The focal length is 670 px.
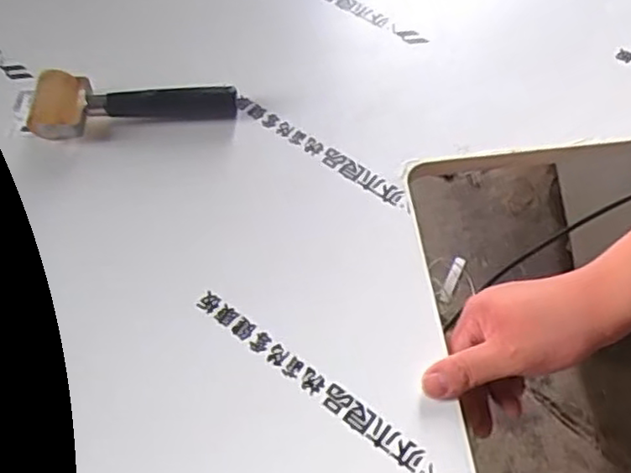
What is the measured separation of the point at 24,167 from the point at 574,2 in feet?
1.824

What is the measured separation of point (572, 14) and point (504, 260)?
87.6 centimetres

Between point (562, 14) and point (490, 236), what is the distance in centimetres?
85.4

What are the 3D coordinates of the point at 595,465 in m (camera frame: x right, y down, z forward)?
(0.512, 0.420, 1.225)

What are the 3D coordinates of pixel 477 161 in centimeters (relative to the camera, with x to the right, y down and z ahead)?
(13.6, -6.3, 56.4)

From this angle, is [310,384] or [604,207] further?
[604,207]

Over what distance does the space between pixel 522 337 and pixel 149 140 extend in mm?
342

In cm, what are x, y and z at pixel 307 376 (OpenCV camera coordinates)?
(-0.6, 9.7, 46.6)

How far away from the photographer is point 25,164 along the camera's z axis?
563 mm

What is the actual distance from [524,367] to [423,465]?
0.300 feet

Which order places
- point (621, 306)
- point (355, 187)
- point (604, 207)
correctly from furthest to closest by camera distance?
1. point (604, 207)
2. point (355, 187)
3. point (621, 306)

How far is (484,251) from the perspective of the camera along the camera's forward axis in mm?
1496

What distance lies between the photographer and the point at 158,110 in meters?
0.570

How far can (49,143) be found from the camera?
0.562 m

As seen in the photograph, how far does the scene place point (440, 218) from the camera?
1.510m

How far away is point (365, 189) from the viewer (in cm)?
54.9

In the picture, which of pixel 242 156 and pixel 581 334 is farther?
pixel 242 156

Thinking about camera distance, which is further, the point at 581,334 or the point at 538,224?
the point at 538,224

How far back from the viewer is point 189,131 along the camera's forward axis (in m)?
0.574

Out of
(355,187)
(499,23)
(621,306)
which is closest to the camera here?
(621,306)

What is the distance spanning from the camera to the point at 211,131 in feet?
1.884

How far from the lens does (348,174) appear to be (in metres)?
0.557

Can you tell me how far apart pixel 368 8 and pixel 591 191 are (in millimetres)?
526
